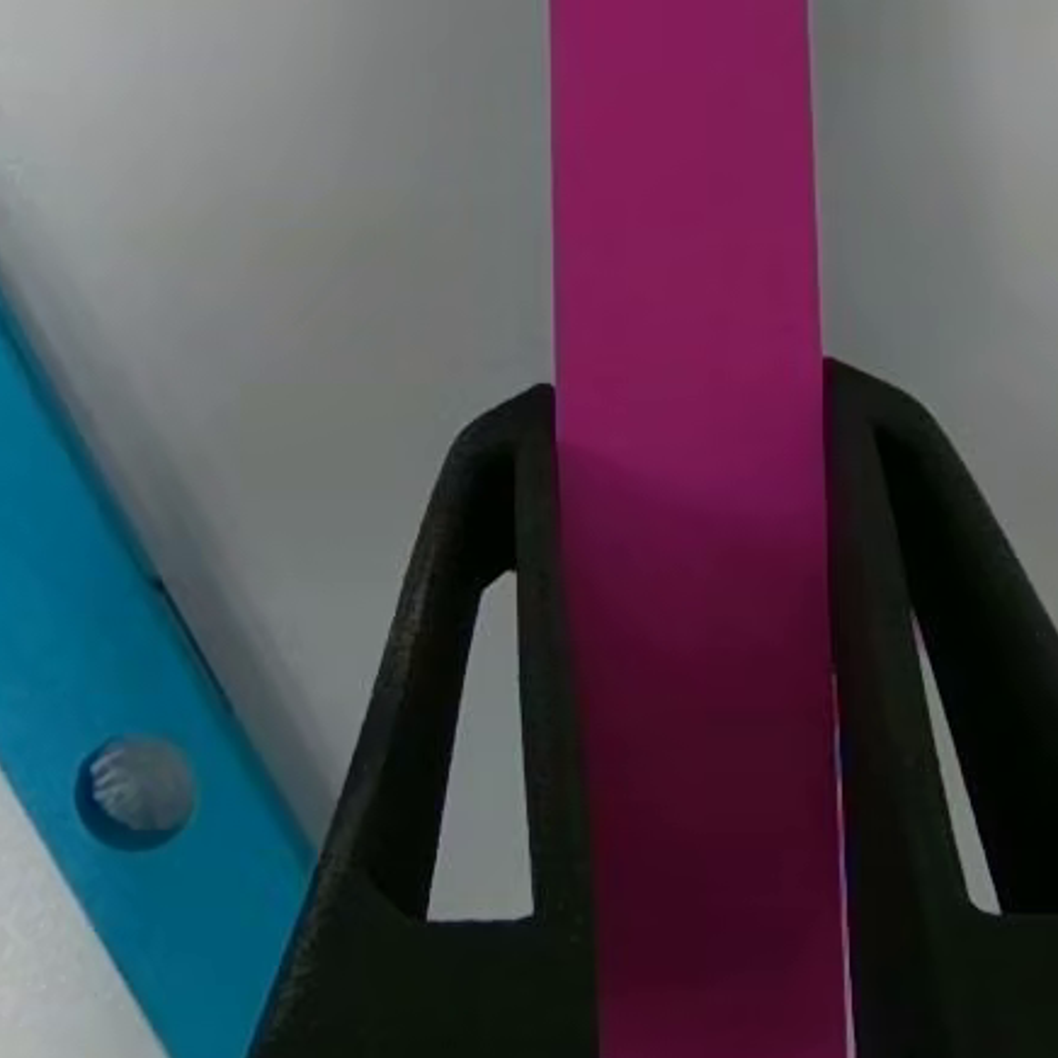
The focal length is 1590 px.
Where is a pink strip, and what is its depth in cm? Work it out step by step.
Pixel: (683, 411)
Endpoints: (557, 422), (826, 411)
Span in pixels = √((826 - 557)² + (422 - 411)²) = 269 px
Real span ≈ 2.0 cm
Distance = focal length · real span / span in pixels = 1590 · 2.0 / 269 = 11.8 cm
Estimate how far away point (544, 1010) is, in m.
0.08
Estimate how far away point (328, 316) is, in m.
0.14
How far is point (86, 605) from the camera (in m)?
0.13
